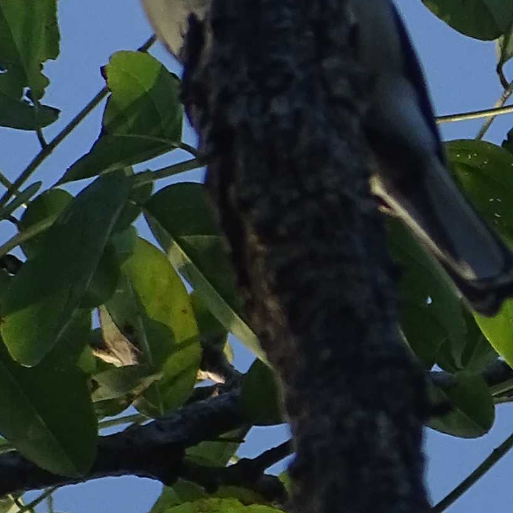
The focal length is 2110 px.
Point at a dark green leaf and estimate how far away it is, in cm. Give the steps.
Pixel: (60, 270)
Edge pixels: (12, 355), (115, 174)
Size in the image = √((115 - 12)² + (355 - 174)²) = 208 px
Real size ≈ 3.6 cm
Distance from the camera = focal length · real size / size in the image = 2110 · 3.6 / 208 = 36.5 cm
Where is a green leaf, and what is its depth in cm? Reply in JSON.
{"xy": [11, 40], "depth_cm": 41.3}
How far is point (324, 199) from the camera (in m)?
0.304
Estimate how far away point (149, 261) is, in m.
0.417
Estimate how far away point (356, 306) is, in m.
0.290
